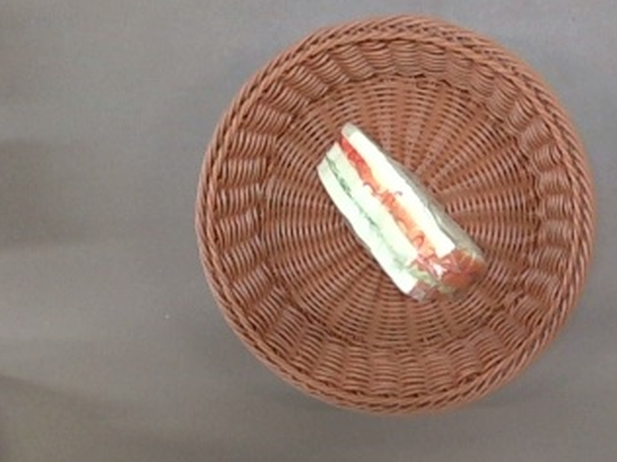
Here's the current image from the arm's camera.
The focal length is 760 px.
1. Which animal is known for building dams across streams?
Beavers are known for building dams across streams.
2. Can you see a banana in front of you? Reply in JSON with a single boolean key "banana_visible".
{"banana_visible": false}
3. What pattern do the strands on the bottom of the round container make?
They form a woven pattern with ribs spreading out from the centre like spokes.
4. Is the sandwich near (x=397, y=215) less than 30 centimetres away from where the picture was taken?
No
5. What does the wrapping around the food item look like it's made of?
It looks like thin, clear plastic.
